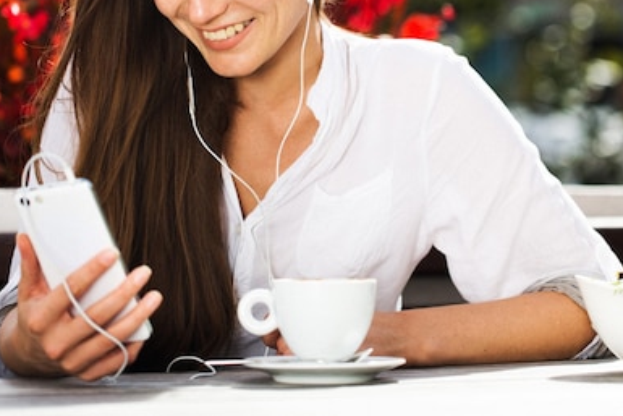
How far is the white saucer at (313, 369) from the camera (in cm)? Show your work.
Endpoints: (242, 364), (404, 364)
True size: about 18.7 cm
Size in pixels = 404 - 242 = 162 px
Focal length: about 3050 px
Distance from the camera = focal length * true size / size in pixels = 3050 * 18.7 / 162 = 352.1 cm
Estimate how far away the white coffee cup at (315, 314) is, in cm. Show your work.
Endpoints: (236, 313), (375, 313)
True size: about 15.9 cm
Size in pixels = 375 - 236 = 139 px
Distance from the camera = focal length * true size / size in pixels = 3050 * 15.9 / 139 = 348.9 cm
